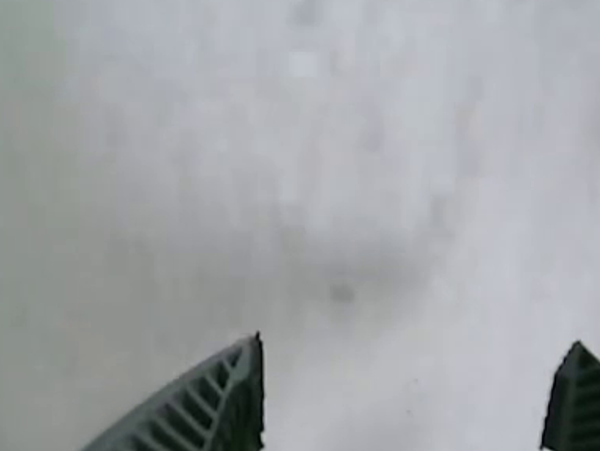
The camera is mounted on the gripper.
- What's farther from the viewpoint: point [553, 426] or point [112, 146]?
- point [112, 146]
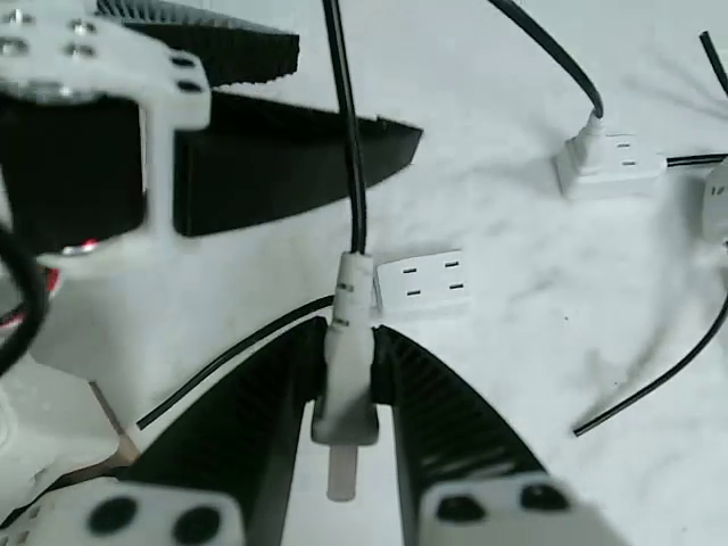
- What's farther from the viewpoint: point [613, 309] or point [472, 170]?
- point [472, 170]
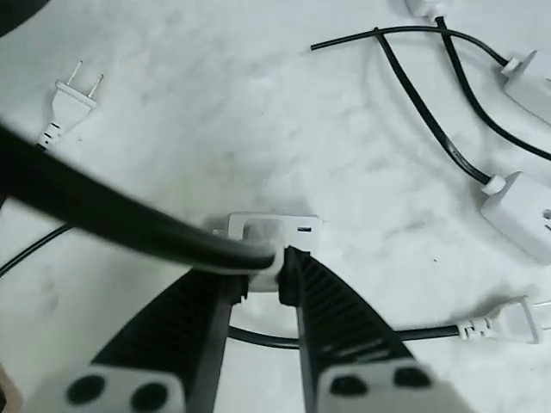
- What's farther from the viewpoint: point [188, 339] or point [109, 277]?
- point [109, 277]
